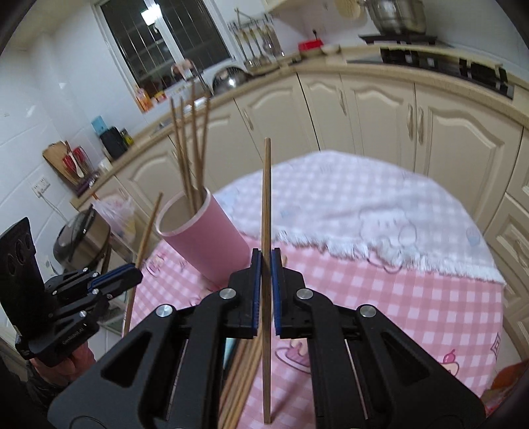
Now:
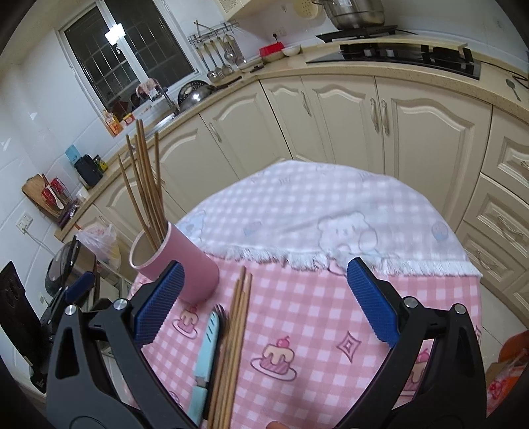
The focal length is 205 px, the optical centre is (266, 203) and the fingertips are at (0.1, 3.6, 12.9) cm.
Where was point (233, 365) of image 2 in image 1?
[255, 353]
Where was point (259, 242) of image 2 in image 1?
[296, 225]
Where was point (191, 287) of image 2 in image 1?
[218, 264]
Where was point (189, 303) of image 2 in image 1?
[212, 282]
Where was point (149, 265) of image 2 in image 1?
[180, 234]
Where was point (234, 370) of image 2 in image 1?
[255, 359]
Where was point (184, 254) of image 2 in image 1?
[218, 228]
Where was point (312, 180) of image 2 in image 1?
[354, 171]
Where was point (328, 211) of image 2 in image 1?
[370, 203]
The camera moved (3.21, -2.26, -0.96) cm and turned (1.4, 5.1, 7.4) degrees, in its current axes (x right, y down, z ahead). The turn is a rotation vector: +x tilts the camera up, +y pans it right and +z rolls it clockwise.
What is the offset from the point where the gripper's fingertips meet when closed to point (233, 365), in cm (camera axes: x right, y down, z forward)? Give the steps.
In image 1: (255, 353)
Lens distortion: too large to triangulate
Depth ~ 17.8 cm
Right of the camera ~ -3.8 cm
Down from the camera ~ 18.7 cm
From the fingertips = (right, down, depth) - fingertips = (-3.8, 18.7, 17.8) - (0.1, 3.6, 12.9) = (-3.9, 15.1, 4.9) cm
Would the fingertips close on that exact spot? no
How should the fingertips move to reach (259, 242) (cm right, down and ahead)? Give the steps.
In image 1: (296, 225)
Lens distortion: small
Corrected for the turn = (296, 225) rotated by (-1.4, -5.1, -7.4) degrees = (281, 227)
Disparity in x = 281 - 259 = 22 px
Pixels from centre = 281 - 266 = 15 px
Depth = (focal length * move right - pixels from centre * move ahead) / disparity = (205 * 3.21 - 15 * (-0.96)) / 22 = (658.05 - (-14.4)) / 22 = 672.45 / 22 = 30.6 cm
Right of the camera = (x - centre x) * depth / focal length = (259 - 266) * 30.6 / 205 = -1.0 cm
Down from the camera = (y - centre y) * depth / focal length = (242 - 203) * 30.6 / 205 = 5.8 cm
From the fingertips = (right, down, depth) - fingertips = (-1.0, 5.8, 30.6) - (0.1, 3.6, 12.9) = (-1.1, 2.2, 17.7) cm
Would the fingertips close on that exact spot? no
